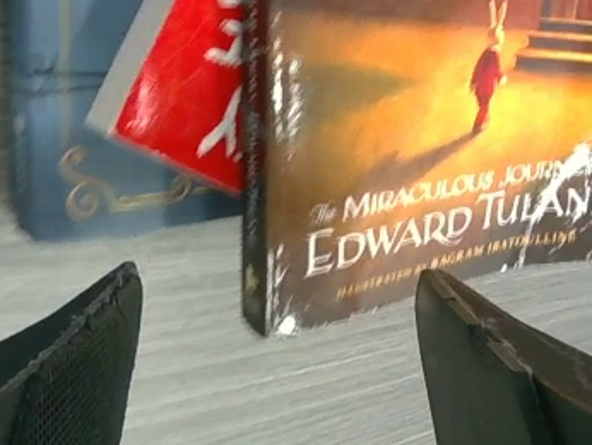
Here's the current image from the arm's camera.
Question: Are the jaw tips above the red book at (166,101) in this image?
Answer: no

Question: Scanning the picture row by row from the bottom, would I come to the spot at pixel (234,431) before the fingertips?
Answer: yes

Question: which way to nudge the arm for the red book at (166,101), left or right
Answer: left

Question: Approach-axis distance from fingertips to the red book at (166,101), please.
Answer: 30 millimeters

